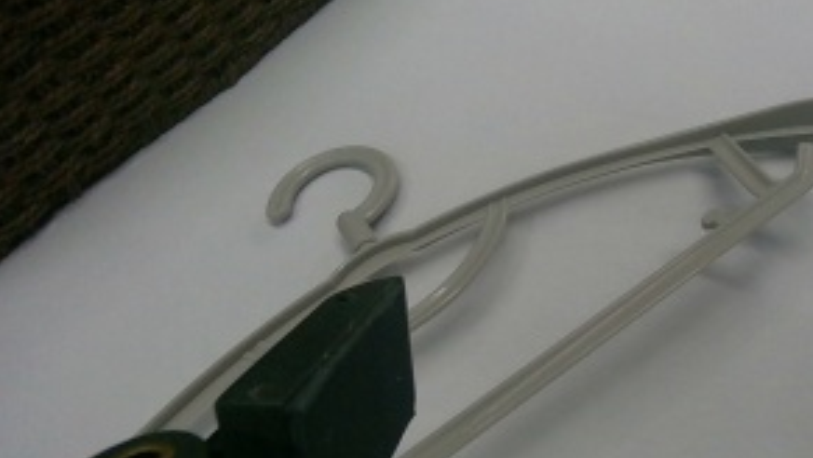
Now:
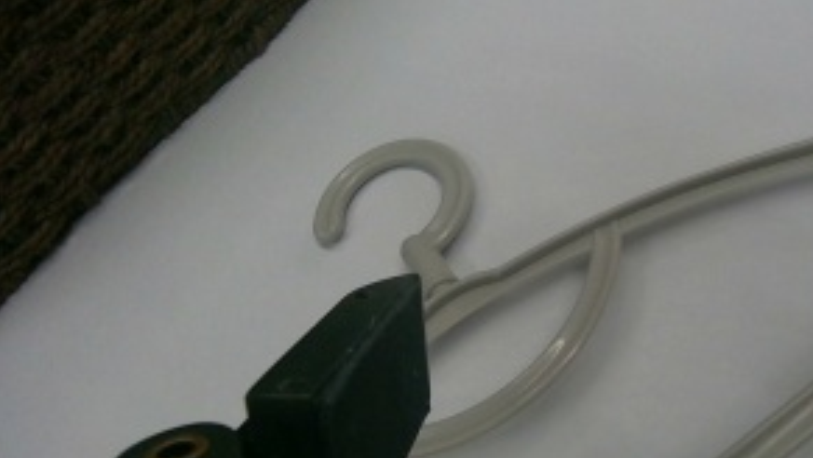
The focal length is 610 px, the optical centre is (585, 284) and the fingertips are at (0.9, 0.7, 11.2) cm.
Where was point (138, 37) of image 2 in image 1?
[132, 62]
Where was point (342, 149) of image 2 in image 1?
[294, 153]
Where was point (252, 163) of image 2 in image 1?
[218, 165]
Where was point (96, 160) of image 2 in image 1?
[83, 158]
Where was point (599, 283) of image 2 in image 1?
[484, 245]
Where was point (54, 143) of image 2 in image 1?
[51, 140]
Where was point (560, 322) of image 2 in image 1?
[447, 275]
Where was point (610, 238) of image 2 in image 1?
[499, 211]
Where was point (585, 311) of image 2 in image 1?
[469, 266]
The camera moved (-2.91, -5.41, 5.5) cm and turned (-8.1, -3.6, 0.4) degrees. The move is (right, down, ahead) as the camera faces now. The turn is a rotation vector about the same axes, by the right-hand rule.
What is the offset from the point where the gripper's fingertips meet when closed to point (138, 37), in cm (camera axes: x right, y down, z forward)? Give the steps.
Same point in image 1: (132, 62)
Lens distortion: small
Without the rotation = (132, 62) rotated by (8.1, 3.6, -0.4) degrees = (161, -26)
Parallax in y = -26 - 37 = -63 px
Pixels from centre = -26 - 284 = -310 px
Depth = (focal length * move down - pixels from centre * move ahead) / parallax = (610 * (-5.41) - (-310) * 5.5) / (-63) = (-3300.1 - (-1705)) / (-63) = -1595.1 / (-63) = 25.3 cm
Right of the camera ~ -18.8 cm
Down from the camera ~ -10.4 cm
Offset = (right, down, depth) - fingertips = (-18.8, -10.4, 25.3) - (0.9, 0.7, 11.2) = (-19.7, -11.1, 14.1) cm
Between the fingers? no
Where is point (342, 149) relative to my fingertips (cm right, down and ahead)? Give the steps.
Same point in image 1: (294, 153)
Lens distortion: small
Without the rotation = (294, 153) rotated by (8.1, 3.6, -0.4) degrees = (328, 66)
Parallax in y = 66 - 149 = -83 px
Pixels from centre = 66 - 284 = -218 px
Depth = (focal length * move down - pixels from centre * move ahead) / parallax = (610 * (-5.41) - (-218) * 5.5) / (-83) = (-3300.1 - (-1199)) / (-83) = -2101.1 / (-83) = 25.3 cm
Right of the camera = (x - centre x) * depth / focal length = (342 - 585) * 25.3 / 610 = -10.1 cm
Down from the camera = (y - centre y) * depth / focal length = (149 - 284) * 25.3 / 610 = -5.6 cm
Offset = (right, down, depth) - fingertips = (-10.1, -5.6, 25.3) - (0.9, 0.7, 11.2) = (-11.0, -6.3, 14.1) cm
Between the fingers? no
